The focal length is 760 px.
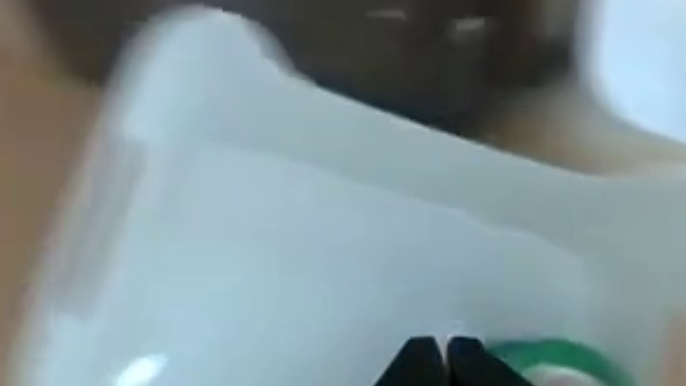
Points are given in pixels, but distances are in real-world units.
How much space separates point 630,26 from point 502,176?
0.138 m

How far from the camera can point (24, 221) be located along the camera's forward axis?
280 mm

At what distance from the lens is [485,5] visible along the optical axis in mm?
349

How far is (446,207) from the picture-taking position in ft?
1.012

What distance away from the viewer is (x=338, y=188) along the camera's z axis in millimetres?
305

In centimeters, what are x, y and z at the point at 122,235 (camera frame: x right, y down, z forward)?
(-7.0, 1.4, 24.7)

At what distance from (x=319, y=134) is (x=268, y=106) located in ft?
0.071

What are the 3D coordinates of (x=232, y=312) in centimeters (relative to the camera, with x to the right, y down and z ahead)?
(-4.0, 4.5, 28.2)

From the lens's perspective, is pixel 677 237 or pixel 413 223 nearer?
pixel 677 237

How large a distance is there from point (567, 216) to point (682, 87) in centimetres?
11.8

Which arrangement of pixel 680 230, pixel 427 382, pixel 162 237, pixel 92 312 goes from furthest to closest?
pixel 162 237
pixel 680 230
pixel 92 312
pixel 427 382

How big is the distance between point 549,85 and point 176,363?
0.168 meters

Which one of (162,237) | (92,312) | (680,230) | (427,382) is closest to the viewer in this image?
(427,382)

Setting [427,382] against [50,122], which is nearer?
[427,382]

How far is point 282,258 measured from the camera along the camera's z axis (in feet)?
0.959

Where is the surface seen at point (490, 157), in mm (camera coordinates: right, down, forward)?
(52, -12, 266)

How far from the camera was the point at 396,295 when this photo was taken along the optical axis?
0.971 feet

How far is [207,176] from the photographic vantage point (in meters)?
0.298

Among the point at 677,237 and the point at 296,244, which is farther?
the point at 296,244

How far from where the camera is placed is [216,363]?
0.902 feet

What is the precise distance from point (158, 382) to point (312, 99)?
0.372 ft

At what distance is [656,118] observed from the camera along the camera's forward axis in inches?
13.80
